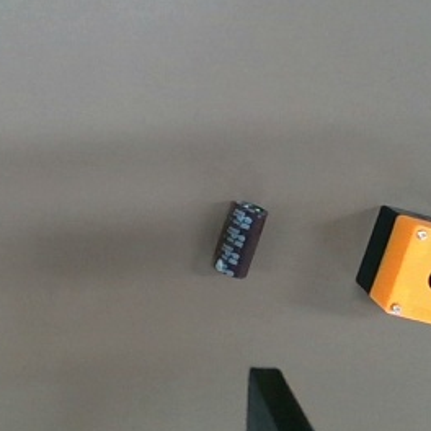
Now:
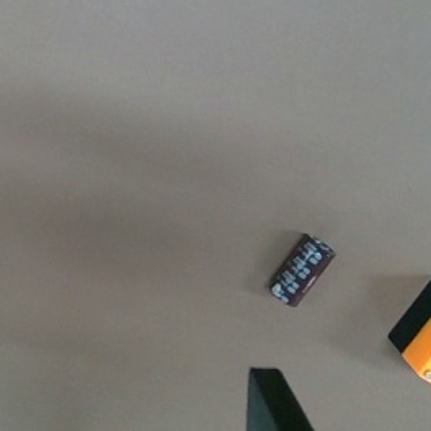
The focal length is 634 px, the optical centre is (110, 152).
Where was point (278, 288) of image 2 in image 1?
[220, 263]
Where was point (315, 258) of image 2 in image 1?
[246, 223]
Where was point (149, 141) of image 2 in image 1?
[47, 153]
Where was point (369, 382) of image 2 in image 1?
[353, 333]
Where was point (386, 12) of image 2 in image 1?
out of view
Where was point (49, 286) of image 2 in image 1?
out of view
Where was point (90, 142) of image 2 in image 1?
out of view
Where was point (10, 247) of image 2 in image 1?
out of view
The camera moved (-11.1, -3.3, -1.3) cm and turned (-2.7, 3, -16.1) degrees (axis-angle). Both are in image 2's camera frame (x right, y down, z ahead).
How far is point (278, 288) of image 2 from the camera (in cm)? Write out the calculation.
In image 1: (220, 263)
Lens distortion: small
Without the rotation = (220, 263) rotated by (2.7, -3, 16.1) degrees = (155, 253)
Parallax in x = 155 - 278 = -123 px
Pixels from centre = 155 - 110 = 45 px
Depth = (focal length * move right - pixels from centre * move ahead) / parallax = (634 * (-11.1) - 45 * (-1.3)) / (-123) = (-7037.4 - (-58.5)) / (-123) = -6978.9 / (-123) = 56.7 cm
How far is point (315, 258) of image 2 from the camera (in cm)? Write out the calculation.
In image 1: (246, 223)
Lens distortion: small
Without the rotation = (246, 223) rotated by (2.7, -3, 16.1) degrees = (191, 223)
Parallax in x = 191 - 315 = -124 px
Pixels from centre = 191 - 110 = 81 px
Depth = (focal length * move right - pixels from centre * move ahead) / parallax = (634 * (-11.1) - 81 * (-1.3)) / (-124) = (-7037.4 - (-105.3)) / (-124) = -6932.1 / (-124) = 55.9 cm
